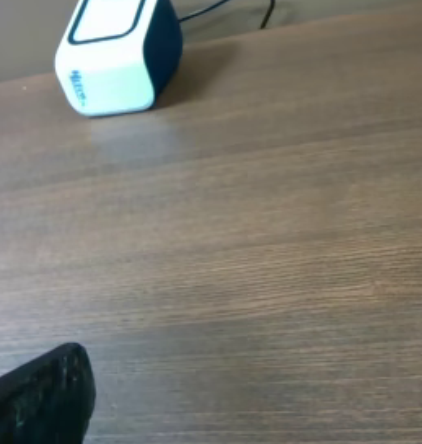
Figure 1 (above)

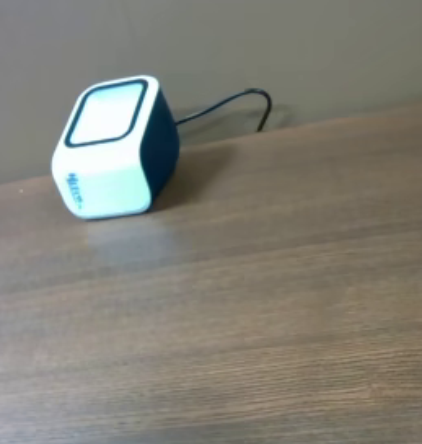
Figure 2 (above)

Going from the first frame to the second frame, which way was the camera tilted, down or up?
up
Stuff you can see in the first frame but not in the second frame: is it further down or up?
down
